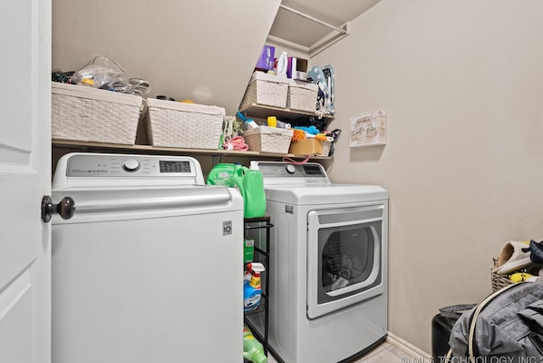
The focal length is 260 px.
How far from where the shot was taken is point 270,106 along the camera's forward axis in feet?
6.29

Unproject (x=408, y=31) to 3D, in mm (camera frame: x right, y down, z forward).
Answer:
(884, -967, 1657)

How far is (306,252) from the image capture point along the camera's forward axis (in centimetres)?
143

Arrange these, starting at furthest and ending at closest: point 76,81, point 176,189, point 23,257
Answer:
1. point 76,81
2. point 176,189
3. point 23,257

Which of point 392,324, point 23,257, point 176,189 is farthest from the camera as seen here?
point 392,324

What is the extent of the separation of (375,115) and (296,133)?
0.58 meters

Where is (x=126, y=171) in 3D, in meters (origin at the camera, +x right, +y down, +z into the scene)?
(-0.75, -0.05, 1.38)

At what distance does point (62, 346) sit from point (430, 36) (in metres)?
2.26

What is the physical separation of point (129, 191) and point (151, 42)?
3.57 ft

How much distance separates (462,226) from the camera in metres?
1.41

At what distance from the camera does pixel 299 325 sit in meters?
1.42

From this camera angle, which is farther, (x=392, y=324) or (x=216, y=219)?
(x=392, y=324)

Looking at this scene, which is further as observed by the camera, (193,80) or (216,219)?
(193,80)

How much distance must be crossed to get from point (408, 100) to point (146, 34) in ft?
5.47

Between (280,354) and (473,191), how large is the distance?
4.64ft

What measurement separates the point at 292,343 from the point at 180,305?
0.73m

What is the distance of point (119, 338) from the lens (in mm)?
960

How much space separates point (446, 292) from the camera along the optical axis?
4.85 feet

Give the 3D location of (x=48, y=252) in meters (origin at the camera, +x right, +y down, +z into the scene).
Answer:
(-0.61, 0.19, 0.73)

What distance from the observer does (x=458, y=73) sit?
1414 mm

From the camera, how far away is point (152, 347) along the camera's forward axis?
1.02 meters

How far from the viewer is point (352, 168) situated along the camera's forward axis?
6.81 ft

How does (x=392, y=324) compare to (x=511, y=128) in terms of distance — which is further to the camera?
(x=392, y=324)
